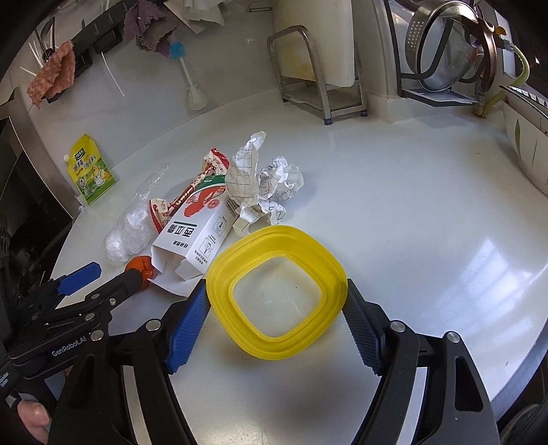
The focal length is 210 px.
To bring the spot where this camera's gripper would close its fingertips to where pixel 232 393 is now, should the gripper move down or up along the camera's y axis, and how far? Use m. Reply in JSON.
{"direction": "down", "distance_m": 0.061}

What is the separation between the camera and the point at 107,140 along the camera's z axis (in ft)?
1.215

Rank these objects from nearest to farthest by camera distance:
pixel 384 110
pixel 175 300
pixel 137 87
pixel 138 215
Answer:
pixel 175 300 → pixel 138 215 → pixel 384 110 → pixel 137 87

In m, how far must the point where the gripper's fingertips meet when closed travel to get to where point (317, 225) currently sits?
0.066

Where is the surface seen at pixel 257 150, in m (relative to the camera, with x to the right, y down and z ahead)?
(-0.013, -0.059, 0.140)

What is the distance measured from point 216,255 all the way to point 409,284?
15.0 cm

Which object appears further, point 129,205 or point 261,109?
point 261,109

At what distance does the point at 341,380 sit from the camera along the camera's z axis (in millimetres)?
92

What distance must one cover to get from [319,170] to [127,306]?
0.797 ft

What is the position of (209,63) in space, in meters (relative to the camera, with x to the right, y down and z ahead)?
(-0.144, -0.371, 0.331)

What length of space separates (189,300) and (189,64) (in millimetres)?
483

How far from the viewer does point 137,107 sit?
349mm

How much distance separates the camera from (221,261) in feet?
0.409

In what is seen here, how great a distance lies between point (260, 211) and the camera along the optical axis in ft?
0.529

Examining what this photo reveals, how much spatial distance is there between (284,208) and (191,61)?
0.418m

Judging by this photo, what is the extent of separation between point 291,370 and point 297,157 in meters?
0.221

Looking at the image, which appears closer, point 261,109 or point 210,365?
point 210,365

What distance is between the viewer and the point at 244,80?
38.5 cm

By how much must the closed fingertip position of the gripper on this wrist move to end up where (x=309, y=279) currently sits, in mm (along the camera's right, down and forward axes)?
(22, -6, 10)

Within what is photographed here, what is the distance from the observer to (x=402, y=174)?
0.181m

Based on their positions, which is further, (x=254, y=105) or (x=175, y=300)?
(x=254, y=105)

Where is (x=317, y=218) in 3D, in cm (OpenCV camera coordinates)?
(3.5, -1.3, 17.2)

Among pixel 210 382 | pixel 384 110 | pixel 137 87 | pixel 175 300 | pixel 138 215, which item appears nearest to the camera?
pixel 210 382

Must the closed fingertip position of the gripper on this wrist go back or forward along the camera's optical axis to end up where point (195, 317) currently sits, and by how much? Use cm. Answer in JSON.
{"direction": "back", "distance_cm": 3.9}

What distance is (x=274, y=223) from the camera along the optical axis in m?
0.176

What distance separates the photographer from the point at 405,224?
14.5 centimetres

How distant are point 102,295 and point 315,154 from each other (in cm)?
25.3
